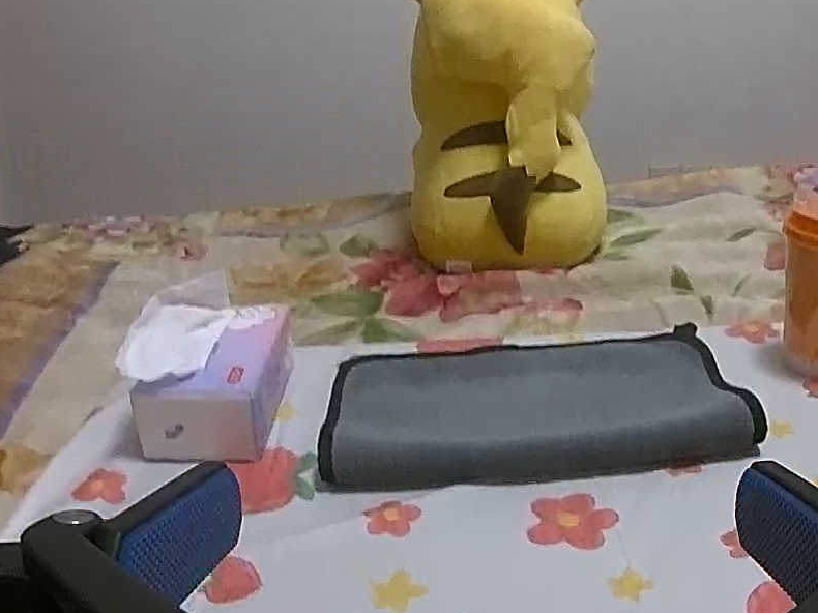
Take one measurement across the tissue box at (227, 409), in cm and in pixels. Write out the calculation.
Real span ≈ 7.1 cm
Opposite edges: (206, 364), (251, 459)
Span in the image = sqrt((251 - 206)^2 + (459 - 364)^2) = 105 px
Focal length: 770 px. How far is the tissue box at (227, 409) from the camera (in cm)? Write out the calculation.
Depth = focal length * real span / span in the image = 770 * 7.1 / 105 = 52.1 cm
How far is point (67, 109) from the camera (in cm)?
171.5
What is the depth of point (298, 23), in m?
1.720
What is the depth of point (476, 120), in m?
0.866
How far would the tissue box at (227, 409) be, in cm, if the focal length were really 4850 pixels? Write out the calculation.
Depth = focal length * real span / span in the image = 4850 * 7.1 / 105 = 328.0 cm
